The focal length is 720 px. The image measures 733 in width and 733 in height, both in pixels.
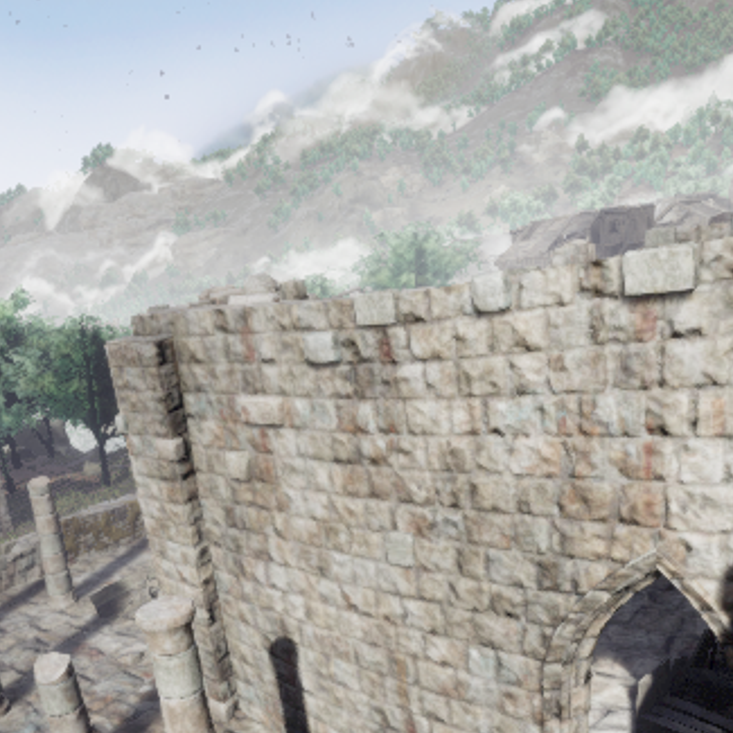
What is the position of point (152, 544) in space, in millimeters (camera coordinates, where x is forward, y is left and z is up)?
(11570, 3633, -3029)

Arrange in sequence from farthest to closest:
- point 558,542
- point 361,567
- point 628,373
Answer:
point 361,567
point 558,542
point 628,373

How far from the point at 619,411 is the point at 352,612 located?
4.50 meters

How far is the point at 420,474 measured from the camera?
8.37 m

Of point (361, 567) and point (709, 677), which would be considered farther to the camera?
point (709, 677)

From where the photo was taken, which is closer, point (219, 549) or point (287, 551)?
point (287, 551)

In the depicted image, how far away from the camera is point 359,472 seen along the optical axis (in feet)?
29.2

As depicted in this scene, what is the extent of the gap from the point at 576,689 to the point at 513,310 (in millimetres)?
4115

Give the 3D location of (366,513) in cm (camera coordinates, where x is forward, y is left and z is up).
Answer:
(894, 2, -187)

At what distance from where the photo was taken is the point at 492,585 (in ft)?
26.2

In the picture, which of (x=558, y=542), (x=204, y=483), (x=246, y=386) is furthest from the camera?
(x=204, y=483)

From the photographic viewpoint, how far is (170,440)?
10.5 m

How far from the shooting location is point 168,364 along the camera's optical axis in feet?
34.5

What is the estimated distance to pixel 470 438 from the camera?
7.89 m

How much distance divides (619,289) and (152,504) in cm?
776

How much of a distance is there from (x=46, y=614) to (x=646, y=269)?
15720mm

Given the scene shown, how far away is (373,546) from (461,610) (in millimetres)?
1349

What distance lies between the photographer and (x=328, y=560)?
947cm

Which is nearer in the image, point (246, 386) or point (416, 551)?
point (416, 551)

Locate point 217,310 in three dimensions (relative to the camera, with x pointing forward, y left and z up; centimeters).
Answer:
(992, 206, 72)

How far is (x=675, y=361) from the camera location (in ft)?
21.5

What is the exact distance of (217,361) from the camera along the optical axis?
10122 mm

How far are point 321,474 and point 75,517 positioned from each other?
1343 cm
